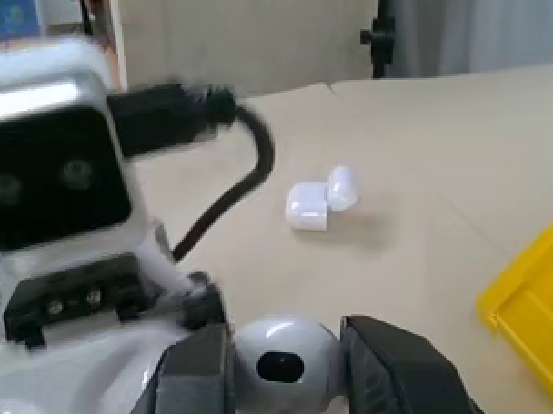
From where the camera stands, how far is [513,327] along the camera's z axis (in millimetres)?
366

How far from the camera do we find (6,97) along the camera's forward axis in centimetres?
16.1

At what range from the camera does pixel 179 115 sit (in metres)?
0.189

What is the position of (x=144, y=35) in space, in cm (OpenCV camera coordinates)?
(-20.8, -26.7, 114.7)

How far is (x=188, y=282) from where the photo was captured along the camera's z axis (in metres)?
0.214

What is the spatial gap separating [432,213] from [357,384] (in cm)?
47.0

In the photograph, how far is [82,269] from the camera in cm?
18.8

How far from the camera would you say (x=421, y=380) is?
0.247 ft

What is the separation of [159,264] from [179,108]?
4.6 centimetres

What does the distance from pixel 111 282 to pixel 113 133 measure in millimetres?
48

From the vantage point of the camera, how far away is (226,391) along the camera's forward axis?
7.5 cm

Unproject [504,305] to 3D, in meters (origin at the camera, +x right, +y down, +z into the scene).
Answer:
(0.118, 0.052, 0.370)

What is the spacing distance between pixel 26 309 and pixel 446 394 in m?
0.143

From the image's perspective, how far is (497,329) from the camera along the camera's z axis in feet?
1.231

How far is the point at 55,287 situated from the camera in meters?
0.189

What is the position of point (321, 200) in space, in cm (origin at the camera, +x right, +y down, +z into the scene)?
(3.1, -0.3, 50.8)

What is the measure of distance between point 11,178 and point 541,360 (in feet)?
0.910
